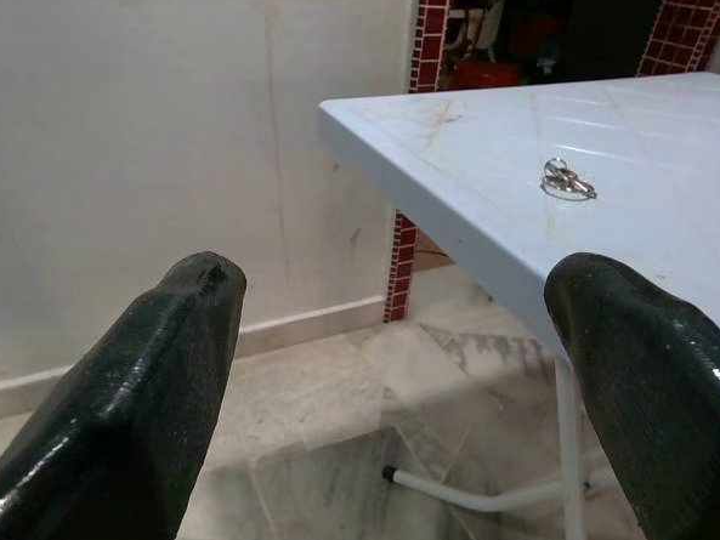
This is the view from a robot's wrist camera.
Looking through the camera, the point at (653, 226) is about 36.2 centimeters away.
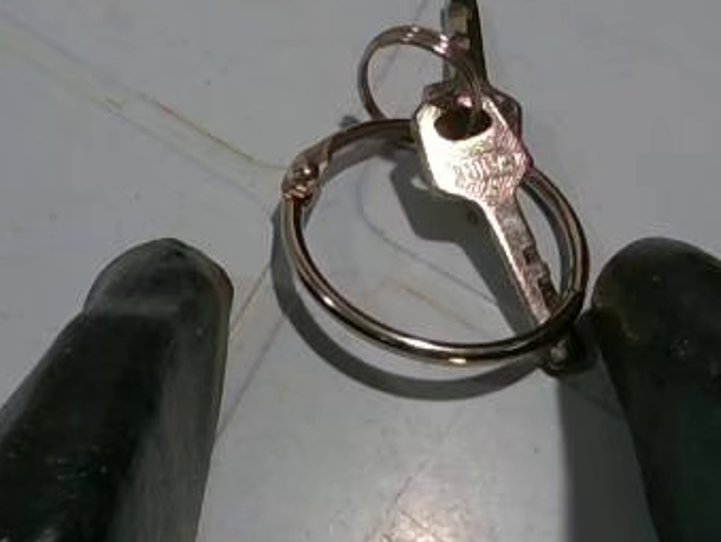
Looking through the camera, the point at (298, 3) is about 13.3 centimeters away.
